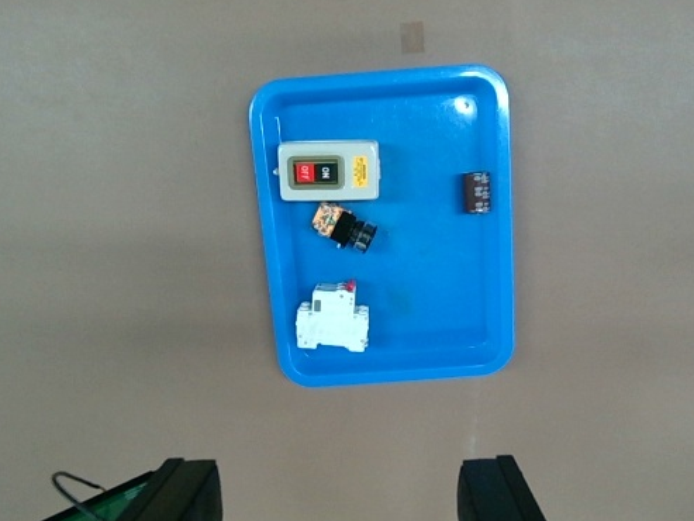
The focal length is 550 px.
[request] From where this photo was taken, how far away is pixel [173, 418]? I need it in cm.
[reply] Approximately 66.9 cm.
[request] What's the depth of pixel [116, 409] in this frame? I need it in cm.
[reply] Approximately 67.0 cm.
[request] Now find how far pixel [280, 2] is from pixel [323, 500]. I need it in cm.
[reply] Approximately 58.0 cm.
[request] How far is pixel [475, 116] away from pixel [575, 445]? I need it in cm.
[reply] Approximately 41.4 cm.
